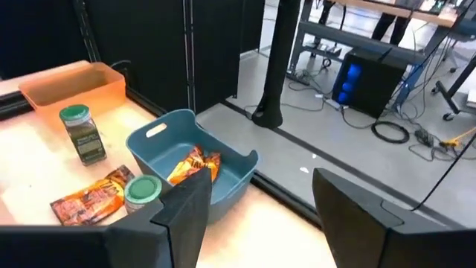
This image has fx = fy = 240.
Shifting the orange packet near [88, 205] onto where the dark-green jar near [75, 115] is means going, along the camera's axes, 3.3 centimeters left, 14.3 centimeters up and 1.9 centimeters forward.
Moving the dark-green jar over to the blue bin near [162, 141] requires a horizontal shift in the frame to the right.
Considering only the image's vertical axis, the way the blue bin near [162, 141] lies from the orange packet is up.
